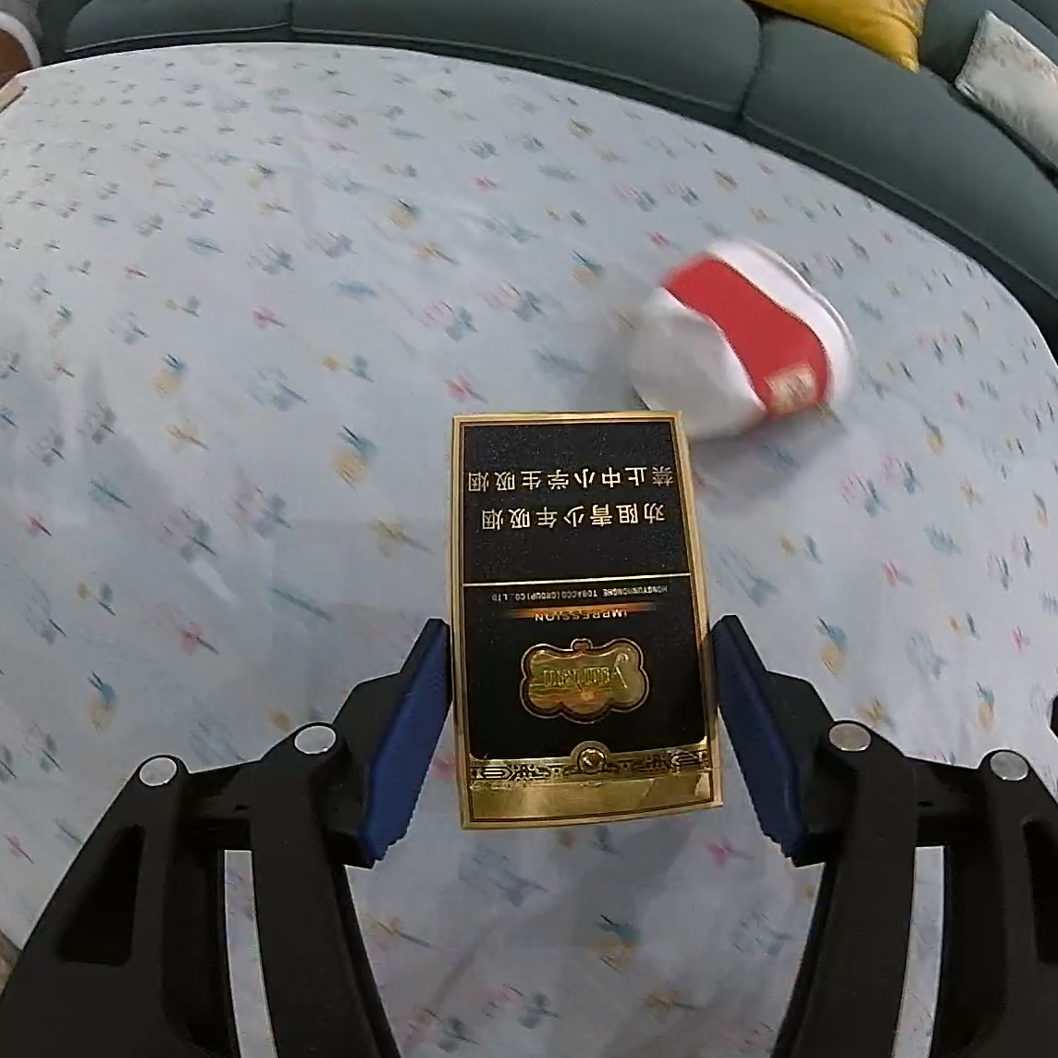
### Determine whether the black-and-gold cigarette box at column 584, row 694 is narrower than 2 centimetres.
No.

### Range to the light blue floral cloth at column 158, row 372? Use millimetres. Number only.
192

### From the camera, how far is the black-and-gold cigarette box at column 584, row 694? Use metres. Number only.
0.112

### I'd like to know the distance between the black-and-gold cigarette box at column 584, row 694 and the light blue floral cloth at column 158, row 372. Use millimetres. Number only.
217

